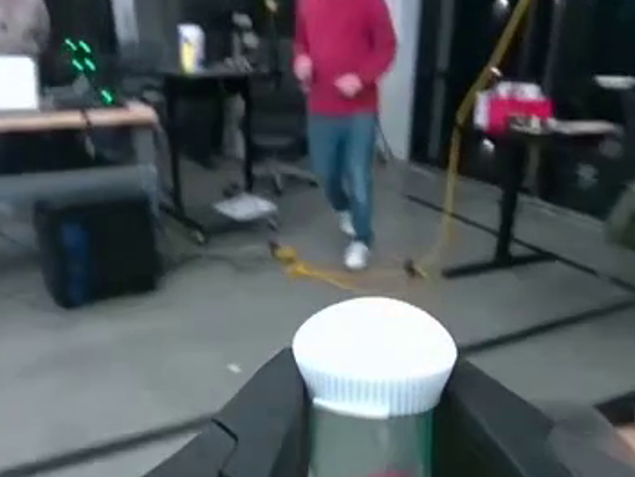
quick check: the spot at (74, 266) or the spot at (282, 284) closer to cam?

The spot at (74, 266)

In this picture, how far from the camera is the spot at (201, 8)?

About 3.68 m

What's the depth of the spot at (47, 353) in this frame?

About 2.16 m

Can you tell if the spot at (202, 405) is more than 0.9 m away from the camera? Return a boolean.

True

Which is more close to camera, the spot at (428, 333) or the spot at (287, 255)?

The spot at (428, 333)

